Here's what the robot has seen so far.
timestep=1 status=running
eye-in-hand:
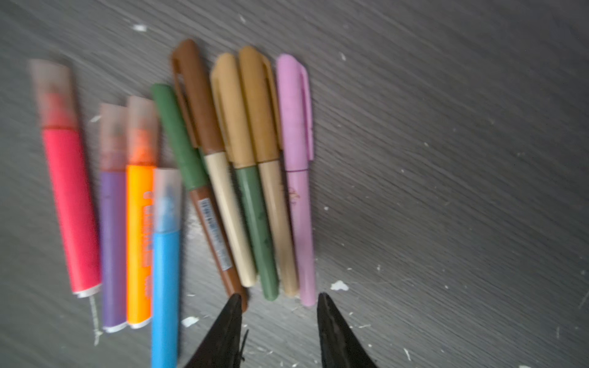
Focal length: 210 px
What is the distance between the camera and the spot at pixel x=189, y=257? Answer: approx. 13.8 cm
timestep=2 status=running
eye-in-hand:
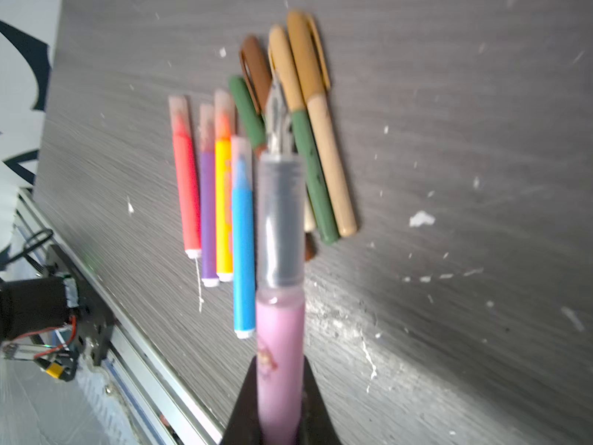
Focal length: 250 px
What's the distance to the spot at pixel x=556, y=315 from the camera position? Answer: approx. 10.9 cm
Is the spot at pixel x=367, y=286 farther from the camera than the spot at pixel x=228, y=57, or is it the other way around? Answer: the spot at pixel x=228, y=57
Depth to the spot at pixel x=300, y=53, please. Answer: approx. 15.5 cm
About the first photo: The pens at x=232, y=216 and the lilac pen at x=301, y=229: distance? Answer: approx. 4.2 cm
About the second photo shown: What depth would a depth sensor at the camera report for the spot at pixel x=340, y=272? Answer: approx. 15.1 cm
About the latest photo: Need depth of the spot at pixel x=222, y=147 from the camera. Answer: approx. 18.2 cm
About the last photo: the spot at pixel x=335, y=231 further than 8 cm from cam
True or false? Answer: true
